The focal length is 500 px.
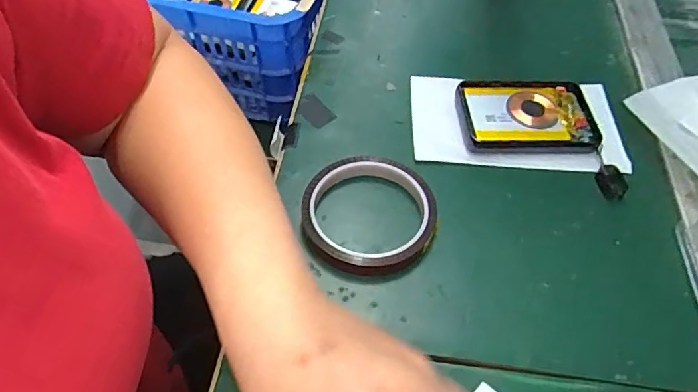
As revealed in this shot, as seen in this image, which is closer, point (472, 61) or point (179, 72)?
point (179, 72)

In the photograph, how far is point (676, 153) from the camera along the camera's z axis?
0.37 m

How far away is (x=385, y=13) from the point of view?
1.639 ft

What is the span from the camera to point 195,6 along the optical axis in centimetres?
57.5

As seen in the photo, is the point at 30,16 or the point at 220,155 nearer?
the point at 30,16

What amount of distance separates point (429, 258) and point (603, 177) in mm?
156

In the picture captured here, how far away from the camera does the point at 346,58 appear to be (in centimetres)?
46.2

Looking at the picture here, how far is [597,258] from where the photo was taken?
1.127 feet

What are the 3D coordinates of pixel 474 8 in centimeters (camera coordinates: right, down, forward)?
(12.9, -19.2, 51.1)

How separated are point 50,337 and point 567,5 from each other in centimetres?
54.2

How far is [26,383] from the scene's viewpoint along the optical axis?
18.1cm

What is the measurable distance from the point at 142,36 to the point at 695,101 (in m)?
0.39

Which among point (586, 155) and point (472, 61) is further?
point (472, 61)

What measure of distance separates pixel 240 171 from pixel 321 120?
0.483 feet

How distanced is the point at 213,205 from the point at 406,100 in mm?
230

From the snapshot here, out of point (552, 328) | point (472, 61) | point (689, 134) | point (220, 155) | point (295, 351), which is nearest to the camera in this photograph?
point (295, 351)

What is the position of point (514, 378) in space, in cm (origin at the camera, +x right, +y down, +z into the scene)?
(9.6, 10.6, 29.0)

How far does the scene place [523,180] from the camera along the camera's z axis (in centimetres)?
38.2

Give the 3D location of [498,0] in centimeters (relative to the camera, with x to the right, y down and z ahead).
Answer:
(15.7, -20.5, 52.0)

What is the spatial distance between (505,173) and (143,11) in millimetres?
274

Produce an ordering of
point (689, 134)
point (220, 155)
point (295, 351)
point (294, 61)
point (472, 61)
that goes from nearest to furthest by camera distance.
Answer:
point (295, 351), point (220, 155), point (689, 134), point (472, 61), point (294, 61)

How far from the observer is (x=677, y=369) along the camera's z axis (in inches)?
11.55

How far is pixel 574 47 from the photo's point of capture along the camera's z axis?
0.48 meters
